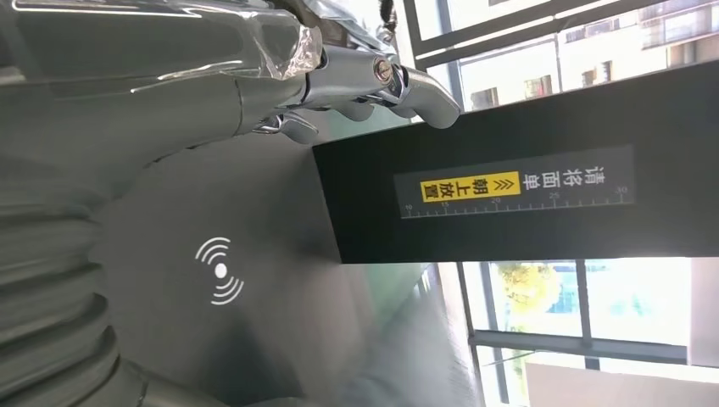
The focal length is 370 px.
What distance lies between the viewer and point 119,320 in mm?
208
